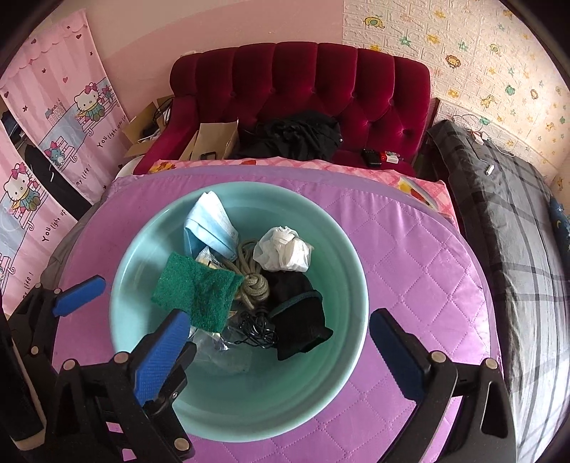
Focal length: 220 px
Relative to the camera, the spot at [248, 325] sits at a depth of 0.20 meters.
The distance between the lens and the spot at [119, 132] is 1.02 meters.
The photo places the spot at [421, 109] at a depth of 0.69 meters.
Measured from the camera, the farther of the spot at [448, 239] and the spot at [416, 109] is the spot at [416, 109].
From the lens, the spot at [323, 431] is about 0.19 meters away.
The range from the camera to the spot at [402, 375] is 0.07 meters.
